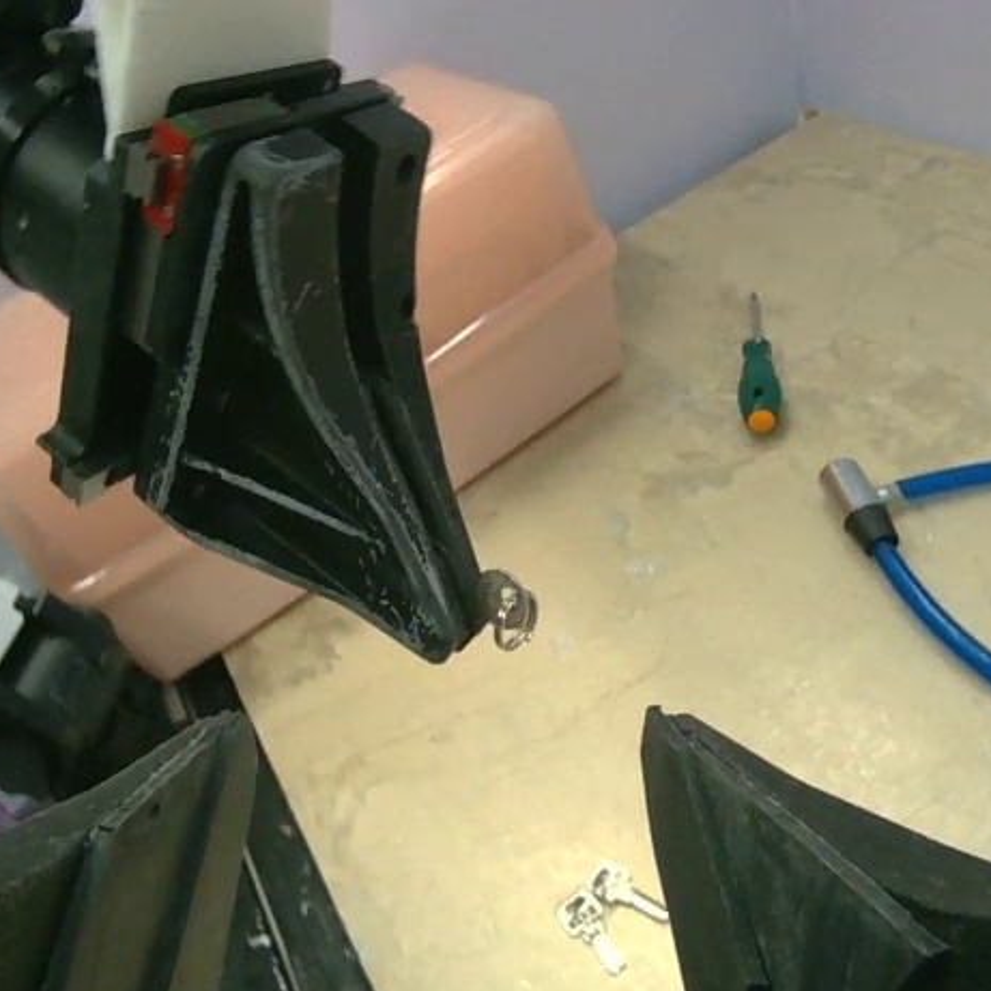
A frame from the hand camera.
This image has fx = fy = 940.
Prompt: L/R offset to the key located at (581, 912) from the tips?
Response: Roughly 5.8 centimetres to the right for the key located at (581, 912).

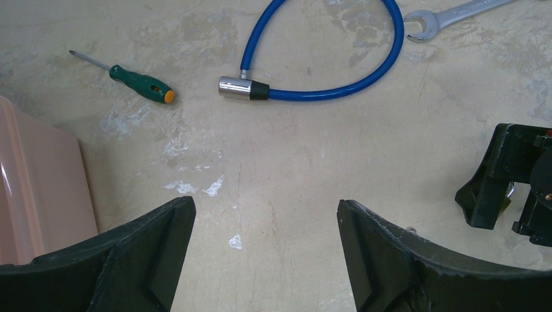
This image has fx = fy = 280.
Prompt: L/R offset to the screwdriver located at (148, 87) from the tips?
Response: Roughly 15.0 centimetres to the left for the screwdriver located at (148, 87).

